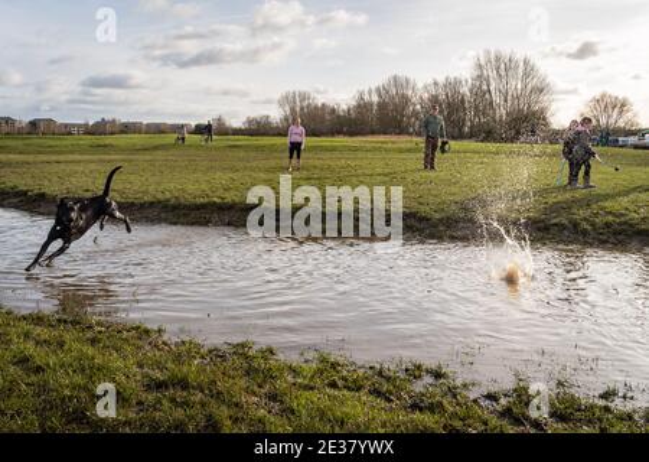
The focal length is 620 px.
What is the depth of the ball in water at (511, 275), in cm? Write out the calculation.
Edge pixels: (511, 263), (511, 285)
Physical size: about 37.0 cm
Size in pixels = 285 - 263 = 22 px
Distance from the camera = focal length * physical size / size in pixels = 620 * 37.0 / 22 = 1042.7 cm
